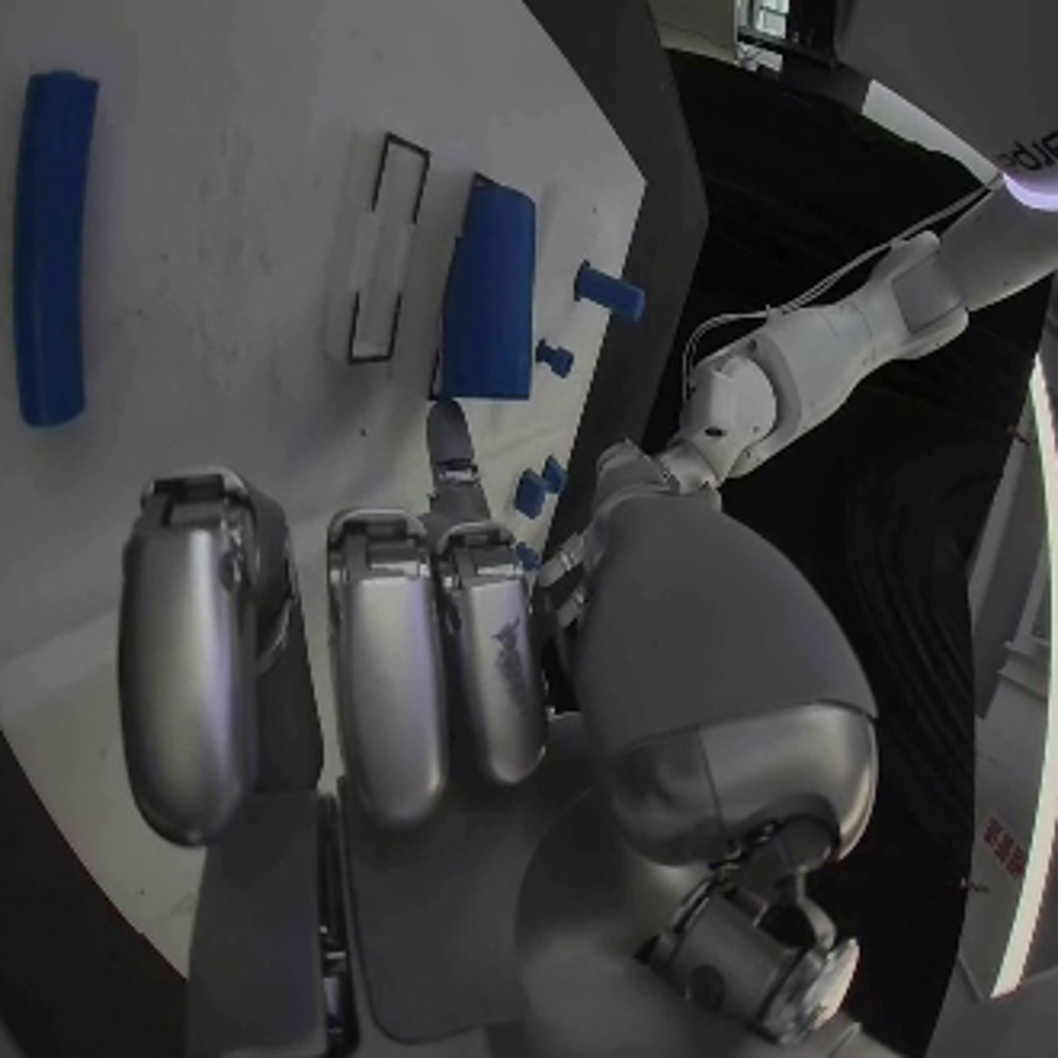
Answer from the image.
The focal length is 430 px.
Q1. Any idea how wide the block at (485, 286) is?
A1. 0.03 m.

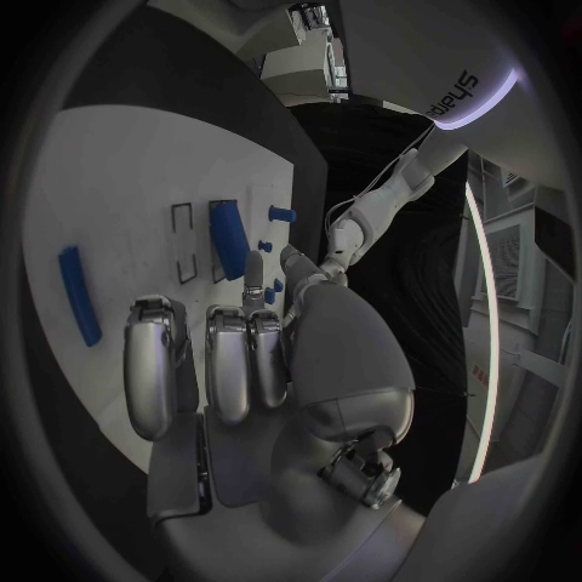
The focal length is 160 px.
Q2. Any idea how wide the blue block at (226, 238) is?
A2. 0.03 m.

